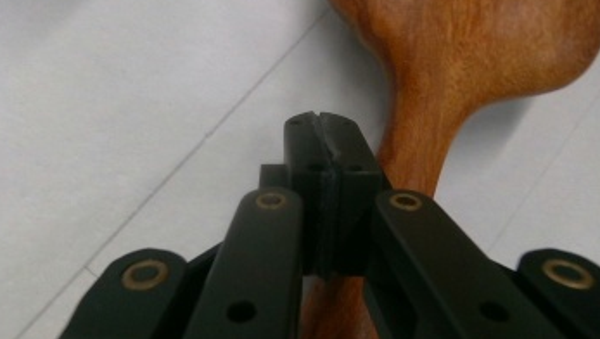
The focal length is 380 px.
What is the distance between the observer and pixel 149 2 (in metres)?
0.11

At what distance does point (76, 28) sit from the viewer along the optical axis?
10.9 cm

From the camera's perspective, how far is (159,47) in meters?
0.11

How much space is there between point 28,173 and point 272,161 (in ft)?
0.22

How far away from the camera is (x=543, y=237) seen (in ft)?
0.42

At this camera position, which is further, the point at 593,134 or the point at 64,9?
the point at 593,134

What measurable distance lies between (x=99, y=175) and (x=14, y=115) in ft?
0.09

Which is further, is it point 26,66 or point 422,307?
point 26,66

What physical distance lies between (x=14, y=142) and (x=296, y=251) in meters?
0.09

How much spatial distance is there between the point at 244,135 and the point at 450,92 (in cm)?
5.8

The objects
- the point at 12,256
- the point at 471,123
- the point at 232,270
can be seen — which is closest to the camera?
the point at 232,270

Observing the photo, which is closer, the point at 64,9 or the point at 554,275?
the point at 554,275

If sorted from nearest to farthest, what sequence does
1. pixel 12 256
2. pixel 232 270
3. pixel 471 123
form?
1. pixel 232 270
2. pixel 12 256
3. pixel 471 123

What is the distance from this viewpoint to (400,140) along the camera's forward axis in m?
0.10

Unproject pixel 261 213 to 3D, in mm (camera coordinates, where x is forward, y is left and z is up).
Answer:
(75, 8, -9)

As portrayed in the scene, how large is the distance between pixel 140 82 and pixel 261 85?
36 millimetres

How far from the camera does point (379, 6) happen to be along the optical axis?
90 millimetres

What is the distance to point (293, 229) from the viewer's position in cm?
7.0

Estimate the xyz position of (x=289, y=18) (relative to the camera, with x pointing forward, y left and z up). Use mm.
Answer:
(121, 3, 48)

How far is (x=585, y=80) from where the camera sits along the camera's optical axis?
0.14 metres

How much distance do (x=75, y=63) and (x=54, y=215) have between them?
44mm

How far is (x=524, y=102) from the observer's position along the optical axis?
0.13 metres

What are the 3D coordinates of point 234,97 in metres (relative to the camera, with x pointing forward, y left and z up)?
(0.115, 0.020, 0.022)
